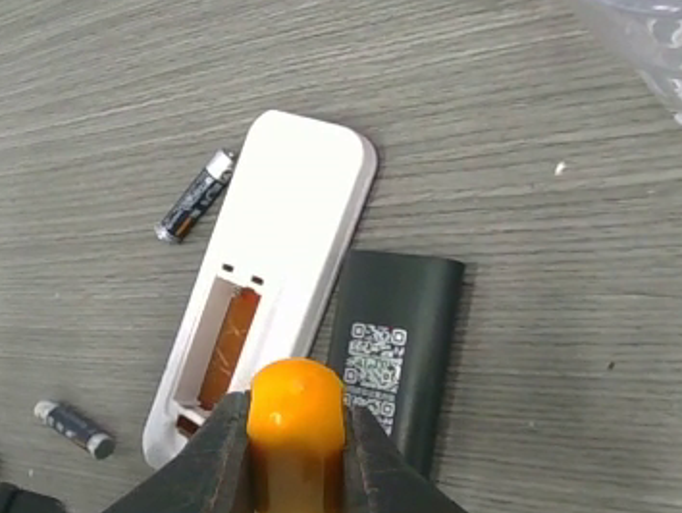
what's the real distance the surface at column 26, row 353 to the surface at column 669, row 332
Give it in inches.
Just about 10.4 inches.

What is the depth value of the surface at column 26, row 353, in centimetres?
Maybe 33.0 centimetres.

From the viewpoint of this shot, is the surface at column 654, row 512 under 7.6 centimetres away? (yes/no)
No.

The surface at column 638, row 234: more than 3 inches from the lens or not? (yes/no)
Yes.

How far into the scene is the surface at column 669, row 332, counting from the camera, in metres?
0.196 metres or so.

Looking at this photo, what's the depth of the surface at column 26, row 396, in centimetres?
It's about 32.5 centimetres away.

